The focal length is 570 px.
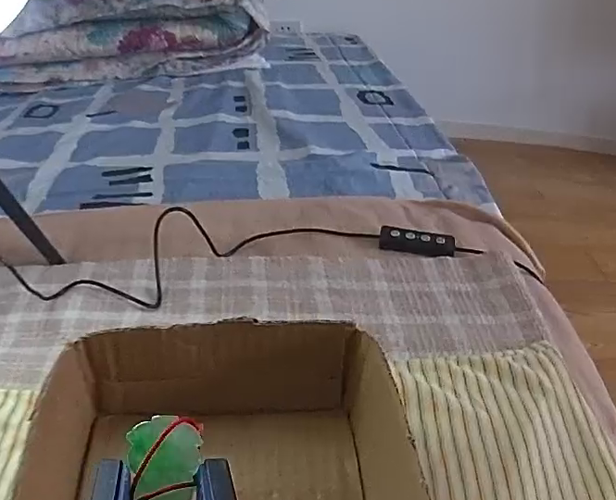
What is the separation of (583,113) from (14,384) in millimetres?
1833

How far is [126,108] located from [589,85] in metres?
1.462

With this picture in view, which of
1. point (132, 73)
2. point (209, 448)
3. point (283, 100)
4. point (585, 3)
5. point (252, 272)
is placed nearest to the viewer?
point (209, 448)

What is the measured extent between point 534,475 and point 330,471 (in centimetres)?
12.3

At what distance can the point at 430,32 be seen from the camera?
155.0 cm

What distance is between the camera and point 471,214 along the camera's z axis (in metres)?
0.578

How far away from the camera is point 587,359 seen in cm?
41.9

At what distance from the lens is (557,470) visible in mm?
299

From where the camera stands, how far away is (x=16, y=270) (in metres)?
0.455

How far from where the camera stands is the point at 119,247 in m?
0.492

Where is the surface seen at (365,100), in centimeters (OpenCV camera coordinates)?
(10.6, -25.5, 95.7)

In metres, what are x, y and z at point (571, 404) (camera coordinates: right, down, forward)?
(0.180, 0.092, 0.342)

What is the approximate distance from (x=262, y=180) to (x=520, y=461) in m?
0.438

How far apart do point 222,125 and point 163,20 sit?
362 millimetres

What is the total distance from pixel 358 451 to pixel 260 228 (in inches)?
10.62

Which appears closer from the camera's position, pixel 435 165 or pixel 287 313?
pixel 287 313

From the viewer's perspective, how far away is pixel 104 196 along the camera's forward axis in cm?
61.5

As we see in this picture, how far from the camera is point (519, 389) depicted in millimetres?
352

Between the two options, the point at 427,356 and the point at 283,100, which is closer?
the point at 427,356

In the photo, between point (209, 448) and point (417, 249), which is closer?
point (209, 448)

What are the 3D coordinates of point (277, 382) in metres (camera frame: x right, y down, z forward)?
(-0.017, 0.075, 0.319)

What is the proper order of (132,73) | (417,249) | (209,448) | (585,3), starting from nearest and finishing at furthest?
(209,448) → (417,249) → (132,73) → (585,3)

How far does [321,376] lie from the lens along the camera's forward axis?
0.320m
